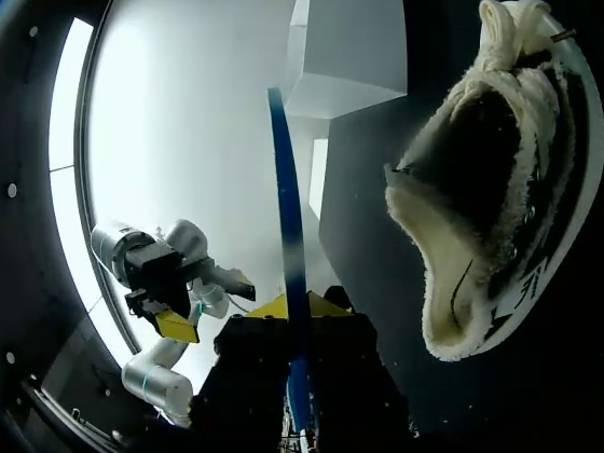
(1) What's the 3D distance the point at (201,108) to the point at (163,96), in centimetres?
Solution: About 32 cm
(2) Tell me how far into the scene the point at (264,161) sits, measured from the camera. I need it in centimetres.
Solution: About 144 cm
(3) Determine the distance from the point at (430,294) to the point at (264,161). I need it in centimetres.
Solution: About 142 cm
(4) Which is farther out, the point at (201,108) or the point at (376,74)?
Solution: The point at (201,108)
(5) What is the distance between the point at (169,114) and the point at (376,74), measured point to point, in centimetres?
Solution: About 149 cm
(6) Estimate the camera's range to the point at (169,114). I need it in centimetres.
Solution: About 120 cm
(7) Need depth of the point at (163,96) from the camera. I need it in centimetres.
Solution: About 114 cm
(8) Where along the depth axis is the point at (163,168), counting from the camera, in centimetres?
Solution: About 134 cm
